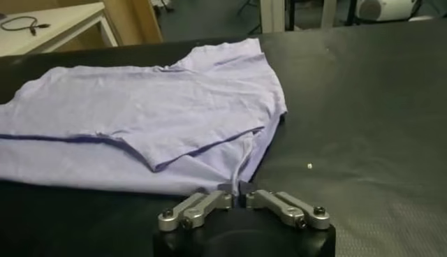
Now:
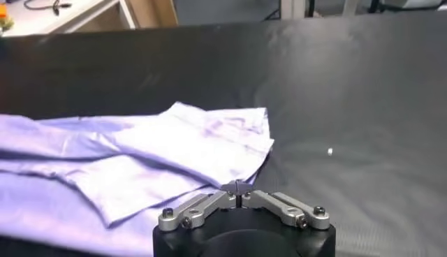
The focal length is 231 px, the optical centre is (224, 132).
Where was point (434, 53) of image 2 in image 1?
[405, 63]
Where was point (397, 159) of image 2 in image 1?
[377, 171]
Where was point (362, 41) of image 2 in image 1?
[338, 53]
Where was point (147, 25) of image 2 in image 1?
[131, 43]
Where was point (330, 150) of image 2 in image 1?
[310, 165]
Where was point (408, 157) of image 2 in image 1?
[388, 168]
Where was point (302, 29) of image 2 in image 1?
[281, 42]
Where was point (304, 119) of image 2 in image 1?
[284, 133]
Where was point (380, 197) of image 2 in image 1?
[363, 212]
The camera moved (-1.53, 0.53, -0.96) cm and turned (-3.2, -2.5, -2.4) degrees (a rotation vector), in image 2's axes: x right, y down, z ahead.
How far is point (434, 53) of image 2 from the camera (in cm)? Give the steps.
Same point in image 1: (405, 63)
Lens distortion: small
Without the rotation = (405, 63) rotated by (3.2, 2.5, 2.4) degrees = (429, 54)
Parallax in x = 429 − 434 = -5 px, too small to triangulate
Estimated depth ≈ 36.1 cm
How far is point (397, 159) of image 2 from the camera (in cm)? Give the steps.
Same point in image 1: (377, 171)
Lens distortion: small
Without the rotation = (377, 171) rotated by (3.2, 2.5, 2.4) degrees = (389, 166)
Parallax in x = 389 − 397 = -8 px, too small to triangulate
Estimated depth ≈ 24.7 cm
